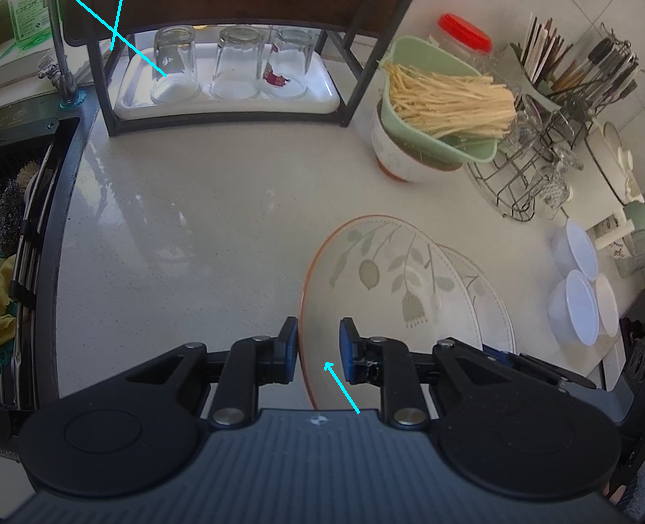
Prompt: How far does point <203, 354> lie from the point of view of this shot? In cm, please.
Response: 9.1 centimeters

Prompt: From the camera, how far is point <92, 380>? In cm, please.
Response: 18.3 centimeters

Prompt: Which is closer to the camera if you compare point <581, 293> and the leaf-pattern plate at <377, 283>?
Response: the leaf-pattern plate at <377, 283>

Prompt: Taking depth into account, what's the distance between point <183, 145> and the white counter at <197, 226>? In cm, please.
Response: 10.1 centimeters

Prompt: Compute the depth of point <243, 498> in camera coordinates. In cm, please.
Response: 3.8 centimeters

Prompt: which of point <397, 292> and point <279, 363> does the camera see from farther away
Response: point <397, 292>

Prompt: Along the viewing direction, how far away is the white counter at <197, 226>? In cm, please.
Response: 26.0 centimeters

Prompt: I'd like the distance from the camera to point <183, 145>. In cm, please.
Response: 28.8 centimeters

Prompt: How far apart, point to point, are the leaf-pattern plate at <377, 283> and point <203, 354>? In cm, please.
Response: 16.0 centimeters

